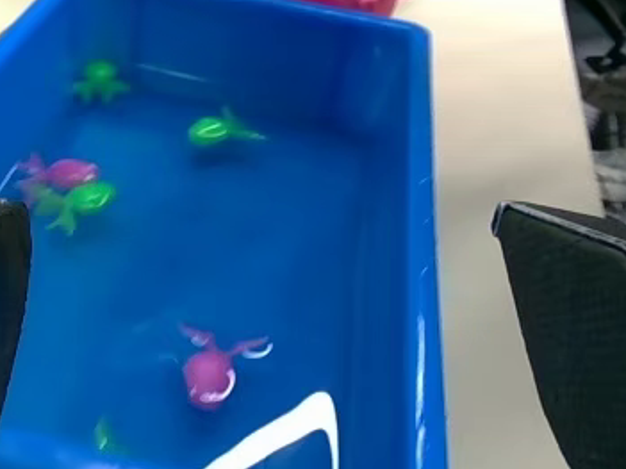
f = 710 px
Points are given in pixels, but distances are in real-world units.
The spot at <346, 307> and the spot at <605, 450> sit about 21 cm from each other.
The spot at <405, 418> and the spot at <368, 6> sit about 25 cm from each other.
The spot at <134, 421> and the spot at <95, 168> sit about 13 cm from each other.
In camera coordinates, the spot at <368, 6> has a depth of 38 cm.
As far as I can tell, the spot at <77, 173> is 30 cm from the camera.
As for the spot at <134, 421> and the spot at <405, 418>, the farther away is the spot at <134, 421>.
Measured from the camera, the spot at <605, 450> is 8 cm away.
Looking through the camera, the spot at <95, 168> is about 31 cm away.
